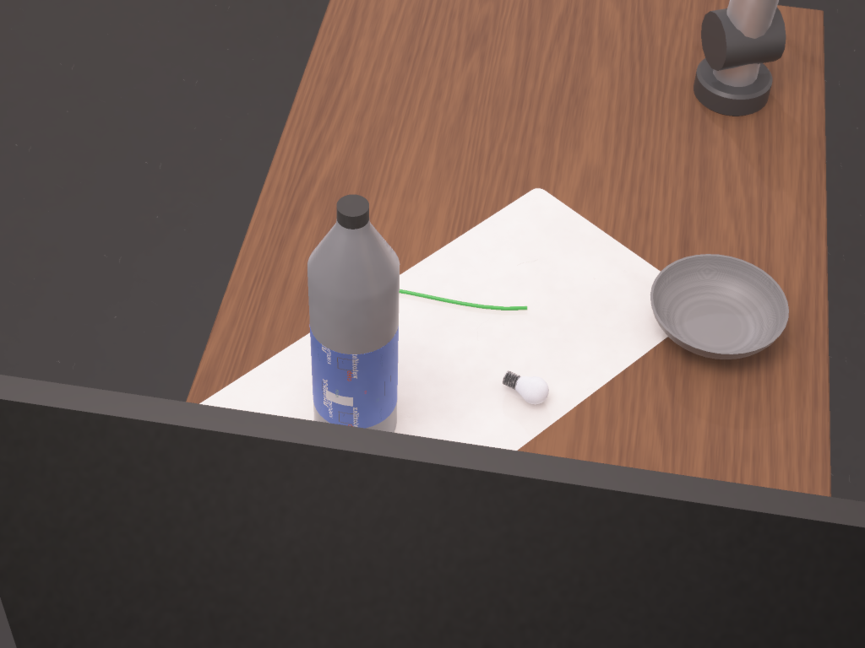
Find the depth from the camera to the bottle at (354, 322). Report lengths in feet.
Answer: about 4.8 feet
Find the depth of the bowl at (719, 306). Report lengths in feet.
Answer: about 5.8 feet
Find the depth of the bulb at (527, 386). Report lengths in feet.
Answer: about 5.4 feet
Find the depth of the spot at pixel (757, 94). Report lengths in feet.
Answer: about 6.5 feet
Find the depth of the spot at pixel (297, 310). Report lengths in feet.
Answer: about 5.7 feet
